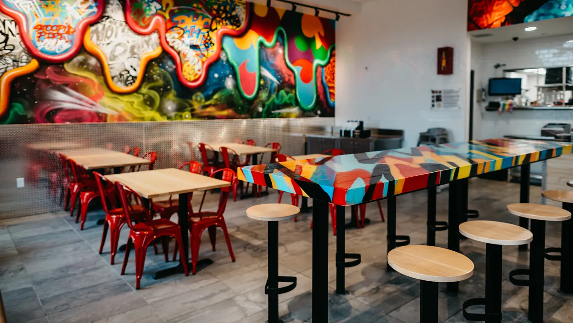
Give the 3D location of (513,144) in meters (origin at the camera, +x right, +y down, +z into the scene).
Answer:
(2.15, -0.16, 3.78)

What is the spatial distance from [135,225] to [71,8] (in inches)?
157

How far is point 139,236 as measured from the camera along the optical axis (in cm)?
327

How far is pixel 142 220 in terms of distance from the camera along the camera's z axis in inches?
159

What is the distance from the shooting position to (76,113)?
5.92 m

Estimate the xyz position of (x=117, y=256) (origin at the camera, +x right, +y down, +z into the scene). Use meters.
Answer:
(-1.66, 0.93, 3.93)

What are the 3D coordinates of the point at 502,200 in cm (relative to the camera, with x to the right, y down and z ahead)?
(329, 60, 609)

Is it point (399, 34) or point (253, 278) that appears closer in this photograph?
point (253, 278)

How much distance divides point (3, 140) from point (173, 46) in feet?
9.62

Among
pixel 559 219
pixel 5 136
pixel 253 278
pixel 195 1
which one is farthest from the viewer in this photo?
pixel 195 1

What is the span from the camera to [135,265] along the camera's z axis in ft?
11.0

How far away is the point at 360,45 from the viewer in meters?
8.77

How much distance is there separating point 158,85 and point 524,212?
5743 millimetres

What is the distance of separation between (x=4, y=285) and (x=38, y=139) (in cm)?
284

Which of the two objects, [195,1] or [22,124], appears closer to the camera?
[22,124]

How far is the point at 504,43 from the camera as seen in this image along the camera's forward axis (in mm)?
7949

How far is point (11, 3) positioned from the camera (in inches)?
209

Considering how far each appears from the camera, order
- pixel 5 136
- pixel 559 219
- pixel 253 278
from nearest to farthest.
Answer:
pixel 559 219, pixel 253 278, pixel 5 136

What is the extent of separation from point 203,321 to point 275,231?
0.79m

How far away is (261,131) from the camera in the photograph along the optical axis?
8234mm

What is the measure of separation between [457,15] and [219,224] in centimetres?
585

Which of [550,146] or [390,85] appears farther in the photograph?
[390,85]

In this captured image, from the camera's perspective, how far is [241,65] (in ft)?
25.7
